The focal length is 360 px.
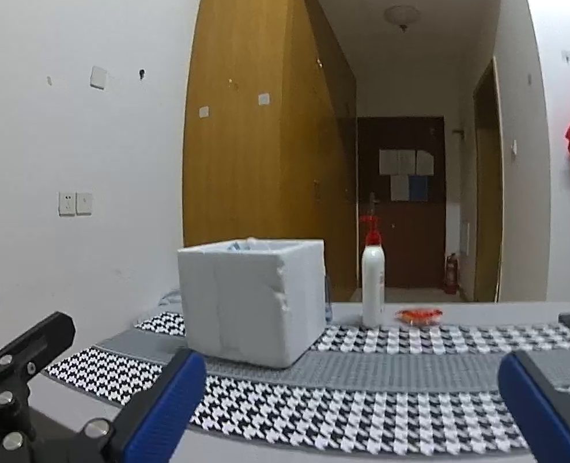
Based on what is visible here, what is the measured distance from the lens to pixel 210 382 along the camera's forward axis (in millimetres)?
416

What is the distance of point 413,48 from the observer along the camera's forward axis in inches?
117.21

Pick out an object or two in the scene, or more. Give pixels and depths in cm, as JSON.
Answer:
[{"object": "bottle", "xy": [374, 283], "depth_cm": 59.3}]

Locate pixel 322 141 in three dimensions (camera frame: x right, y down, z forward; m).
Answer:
(0.258, -0.655, 2.502)

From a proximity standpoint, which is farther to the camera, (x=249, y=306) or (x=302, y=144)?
(x=302, y=144)

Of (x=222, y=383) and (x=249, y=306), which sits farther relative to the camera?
(x=249, y=306)

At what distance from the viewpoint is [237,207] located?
1.791 metres

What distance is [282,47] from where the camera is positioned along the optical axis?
1669 mm

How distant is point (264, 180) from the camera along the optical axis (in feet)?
5.684

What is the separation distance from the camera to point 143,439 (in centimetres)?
7.2

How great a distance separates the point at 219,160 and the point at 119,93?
65.1cm

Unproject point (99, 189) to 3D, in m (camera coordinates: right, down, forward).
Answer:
(-0.784, -0.182, 1.333)

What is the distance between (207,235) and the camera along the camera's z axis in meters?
1.867

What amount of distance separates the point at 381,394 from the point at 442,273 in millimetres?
3809

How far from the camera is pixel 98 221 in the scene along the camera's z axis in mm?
1332

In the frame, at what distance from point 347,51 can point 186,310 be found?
11.109ft

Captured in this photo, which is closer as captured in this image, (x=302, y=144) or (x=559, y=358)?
(x=559, y=358)

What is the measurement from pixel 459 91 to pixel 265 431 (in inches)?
160.65
